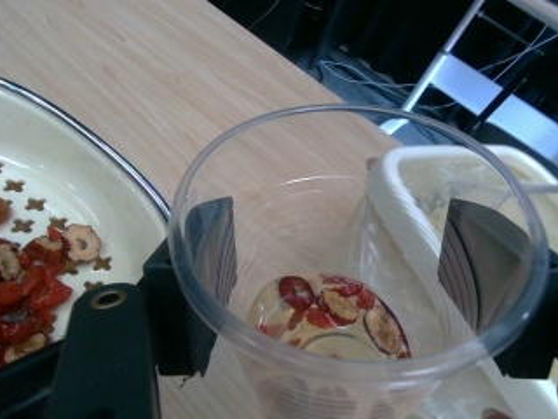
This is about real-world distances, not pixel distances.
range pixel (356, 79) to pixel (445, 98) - 0.48 m
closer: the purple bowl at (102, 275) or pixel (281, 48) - no purple bowl in view
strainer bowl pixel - (63, 166)
